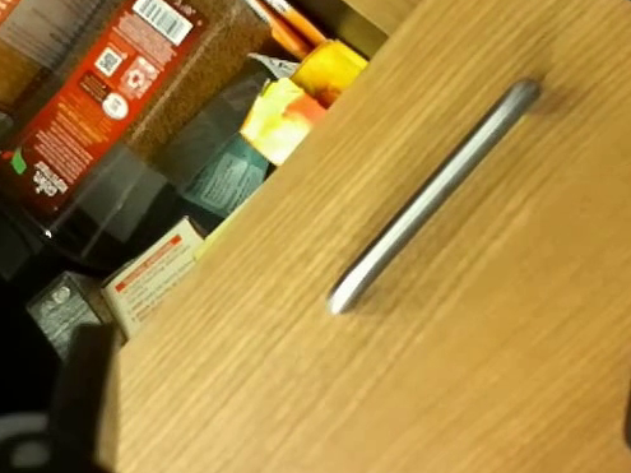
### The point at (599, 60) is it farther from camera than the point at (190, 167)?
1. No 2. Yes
1

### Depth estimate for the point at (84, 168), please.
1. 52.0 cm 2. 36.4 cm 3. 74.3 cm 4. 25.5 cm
1

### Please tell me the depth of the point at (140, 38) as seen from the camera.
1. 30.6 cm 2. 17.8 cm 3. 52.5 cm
3

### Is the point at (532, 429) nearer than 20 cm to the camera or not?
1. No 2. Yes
1

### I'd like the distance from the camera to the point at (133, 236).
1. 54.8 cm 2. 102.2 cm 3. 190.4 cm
1

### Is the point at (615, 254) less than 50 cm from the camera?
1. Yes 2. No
1

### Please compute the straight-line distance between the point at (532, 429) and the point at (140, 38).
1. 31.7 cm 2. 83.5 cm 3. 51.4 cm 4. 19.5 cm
1

